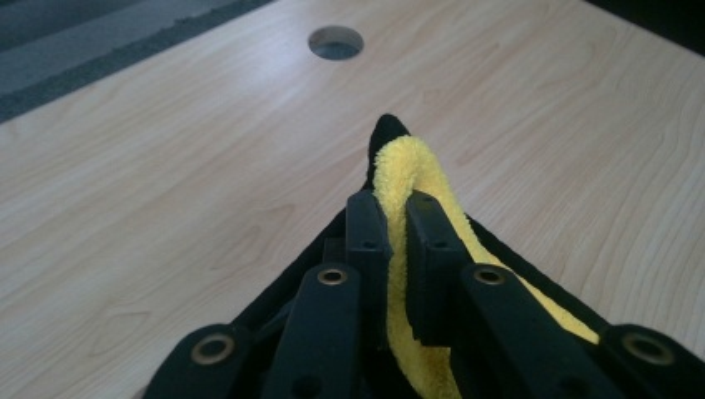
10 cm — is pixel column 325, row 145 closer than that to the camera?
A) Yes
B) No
B
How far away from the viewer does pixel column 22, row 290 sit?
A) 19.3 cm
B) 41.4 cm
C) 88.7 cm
A
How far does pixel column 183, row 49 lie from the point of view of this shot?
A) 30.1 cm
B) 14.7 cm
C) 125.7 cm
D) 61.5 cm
A
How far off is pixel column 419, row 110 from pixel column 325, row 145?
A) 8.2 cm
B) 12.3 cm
A
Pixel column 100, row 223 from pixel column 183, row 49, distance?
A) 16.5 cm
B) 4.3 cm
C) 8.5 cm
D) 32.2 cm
A
